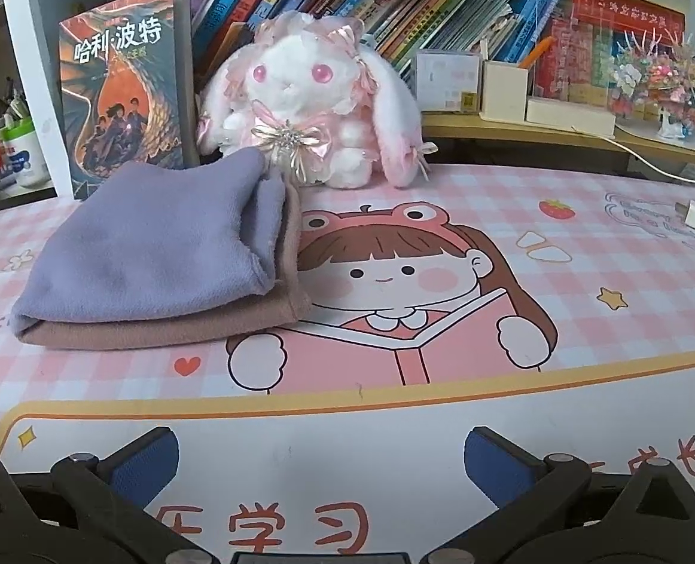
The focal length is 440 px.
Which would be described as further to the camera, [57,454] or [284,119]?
[284,119]

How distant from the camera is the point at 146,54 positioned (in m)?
0.38

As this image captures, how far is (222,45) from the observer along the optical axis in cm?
45.5

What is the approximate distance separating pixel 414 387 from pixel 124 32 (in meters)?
0.45

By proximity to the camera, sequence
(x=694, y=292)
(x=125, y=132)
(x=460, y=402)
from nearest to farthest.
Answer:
1. (x=460, y=402)
2. (x=694, y=292)
3. (x=125, y=132)

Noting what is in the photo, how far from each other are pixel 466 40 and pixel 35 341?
545mm

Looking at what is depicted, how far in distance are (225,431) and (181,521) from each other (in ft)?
0.18

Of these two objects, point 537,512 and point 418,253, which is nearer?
point 537,512

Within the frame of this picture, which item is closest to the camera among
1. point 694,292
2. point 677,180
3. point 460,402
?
point 460,402

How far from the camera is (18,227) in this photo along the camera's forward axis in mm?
434

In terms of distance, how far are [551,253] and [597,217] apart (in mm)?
108

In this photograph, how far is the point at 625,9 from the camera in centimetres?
43.0

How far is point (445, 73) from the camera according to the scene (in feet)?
1.60

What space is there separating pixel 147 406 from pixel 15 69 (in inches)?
31.44

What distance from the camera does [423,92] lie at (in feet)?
1.64

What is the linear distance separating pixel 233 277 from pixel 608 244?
317 millimetres

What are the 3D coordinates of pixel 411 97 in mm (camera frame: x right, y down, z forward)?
(63, -179, 406)

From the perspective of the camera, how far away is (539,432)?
20.2cm

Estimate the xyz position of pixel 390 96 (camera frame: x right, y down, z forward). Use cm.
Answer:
(4.1, -16.9, 38.2)

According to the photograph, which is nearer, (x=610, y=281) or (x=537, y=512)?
(x=537, y=512)

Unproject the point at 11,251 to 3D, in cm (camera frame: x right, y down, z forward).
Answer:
(-36.1, -4.2, 38.4)

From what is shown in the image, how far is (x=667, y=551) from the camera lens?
0.05m

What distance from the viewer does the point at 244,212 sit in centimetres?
29.7
